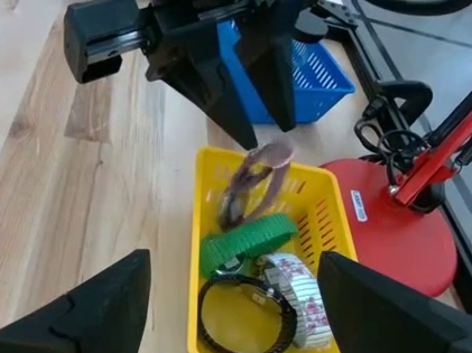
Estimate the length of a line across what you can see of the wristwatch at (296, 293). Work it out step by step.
Real size ≈ 6.8 cm
Edges: (277, 254), (322, 347)
Apparent size = sqrt((322 - 277)^2 + (347 - 254)^2) = 103 px
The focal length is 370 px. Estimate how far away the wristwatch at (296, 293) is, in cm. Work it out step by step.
Distance = focal length * real size / apparent size = 370 * 6.8 / 103 = 24.4 cm
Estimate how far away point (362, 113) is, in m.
0.437
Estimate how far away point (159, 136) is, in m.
0.348
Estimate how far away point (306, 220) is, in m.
0.295
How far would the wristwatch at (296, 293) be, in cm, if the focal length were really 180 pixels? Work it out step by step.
Distance = focal length * real size / apparent size = 180 * 6.8 / 103 = 11.9 cm
